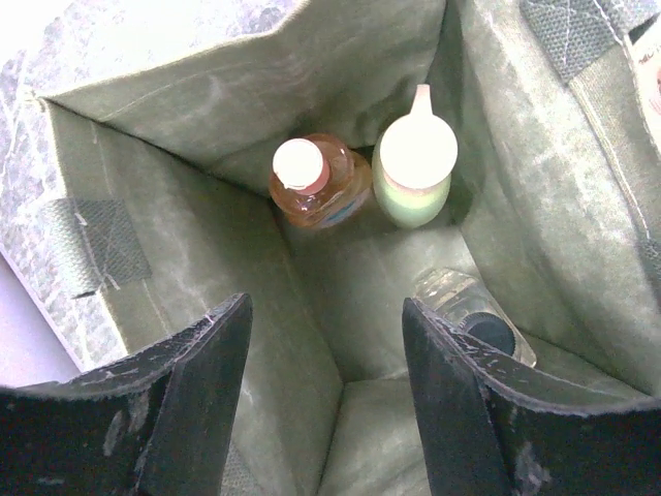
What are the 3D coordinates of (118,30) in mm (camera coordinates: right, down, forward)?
(-251, -261, 475)

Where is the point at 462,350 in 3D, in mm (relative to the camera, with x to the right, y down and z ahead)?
(31, 23, 93)

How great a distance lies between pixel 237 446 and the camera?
0.182 meters

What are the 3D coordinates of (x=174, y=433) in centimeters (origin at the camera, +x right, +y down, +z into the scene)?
(-3.1, 3.6, 8.0)

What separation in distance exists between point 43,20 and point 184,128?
421mm

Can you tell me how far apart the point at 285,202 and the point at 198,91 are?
10.2 cm

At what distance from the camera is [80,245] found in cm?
15.9

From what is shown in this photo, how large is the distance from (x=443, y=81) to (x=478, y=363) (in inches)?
9.65

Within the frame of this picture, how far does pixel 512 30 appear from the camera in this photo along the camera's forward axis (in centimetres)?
17.8

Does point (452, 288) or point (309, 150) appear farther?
point (452, 288)

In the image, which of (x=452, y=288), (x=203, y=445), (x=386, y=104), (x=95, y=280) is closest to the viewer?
(x=203, y=445)

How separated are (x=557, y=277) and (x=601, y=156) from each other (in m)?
0.090

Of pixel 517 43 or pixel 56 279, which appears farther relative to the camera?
pixel 56 279

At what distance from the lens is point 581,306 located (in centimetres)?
21.7

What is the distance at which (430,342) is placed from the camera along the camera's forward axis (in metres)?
0.107

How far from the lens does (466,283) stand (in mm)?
281

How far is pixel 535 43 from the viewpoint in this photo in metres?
0.171

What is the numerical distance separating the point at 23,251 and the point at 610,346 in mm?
601

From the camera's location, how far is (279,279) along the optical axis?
36.8 cm

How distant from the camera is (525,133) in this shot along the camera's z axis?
20.1 cm

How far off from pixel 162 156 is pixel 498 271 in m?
0.290

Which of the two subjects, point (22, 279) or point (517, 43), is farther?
point (22, 279)

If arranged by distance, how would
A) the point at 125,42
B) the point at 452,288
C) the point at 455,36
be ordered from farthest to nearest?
the point at 125,42 → the point at 452,288 → the point at 455,36
